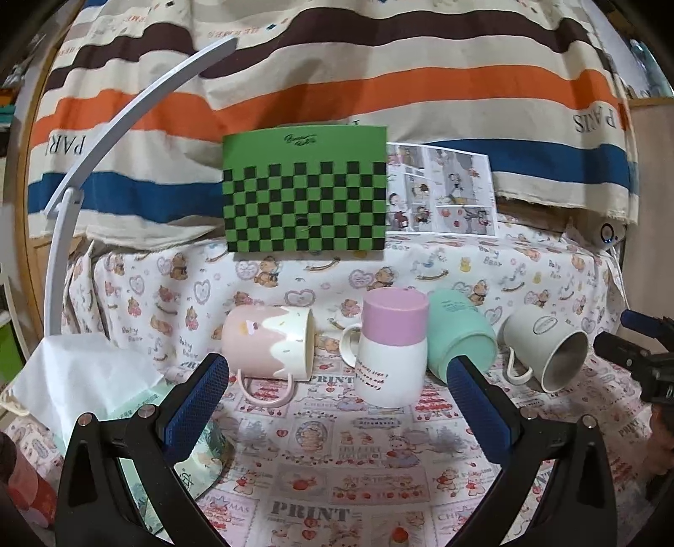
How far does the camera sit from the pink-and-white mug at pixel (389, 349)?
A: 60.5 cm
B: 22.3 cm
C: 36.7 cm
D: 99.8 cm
B
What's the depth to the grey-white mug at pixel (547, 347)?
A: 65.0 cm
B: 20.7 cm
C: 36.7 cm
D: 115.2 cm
B
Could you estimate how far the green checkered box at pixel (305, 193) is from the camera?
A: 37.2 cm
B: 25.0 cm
B
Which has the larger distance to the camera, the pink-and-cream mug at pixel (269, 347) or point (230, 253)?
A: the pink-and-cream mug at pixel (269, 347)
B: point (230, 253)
B
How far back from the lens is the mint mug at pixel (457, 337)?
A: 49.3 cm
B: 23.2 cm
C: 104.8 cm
B
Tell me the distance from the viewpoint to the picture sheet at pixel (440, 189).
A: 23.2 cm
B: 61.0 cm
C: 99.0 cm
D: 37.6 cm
D
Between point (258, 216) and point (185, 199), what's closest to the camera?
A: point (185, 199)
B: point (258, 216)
B
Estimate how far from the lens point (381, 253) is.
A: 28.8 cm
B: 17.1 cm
A
